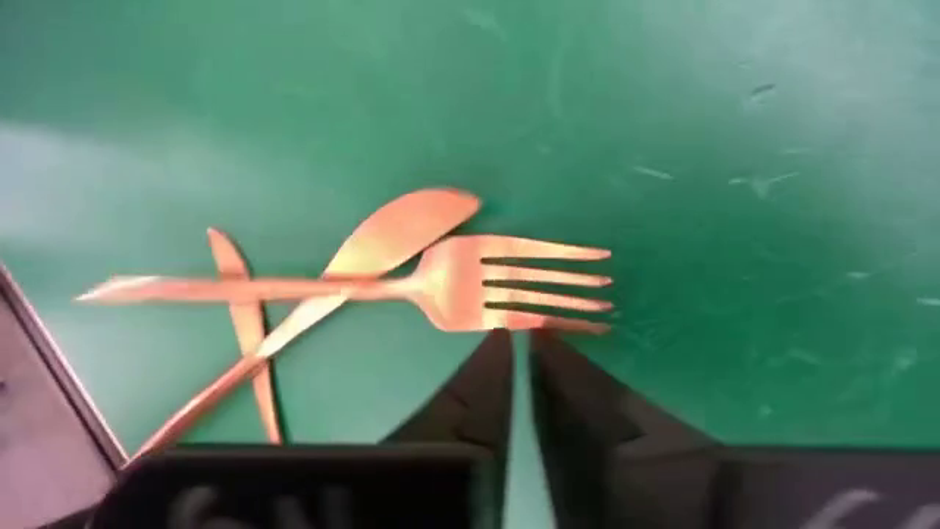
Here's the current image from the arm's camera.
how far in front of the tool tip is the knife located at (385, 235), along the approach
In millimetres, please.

25 millimetres

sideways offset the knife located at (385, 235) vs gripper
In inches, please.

1.4 inches to the left

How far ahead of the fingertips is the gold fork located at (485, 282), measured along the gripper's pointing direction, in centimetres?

1.2 centimetres

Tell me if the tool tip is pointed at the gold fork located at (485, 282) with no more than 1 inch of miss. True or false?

true

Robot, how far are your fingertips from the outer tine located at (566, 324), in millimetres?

11 millimetres

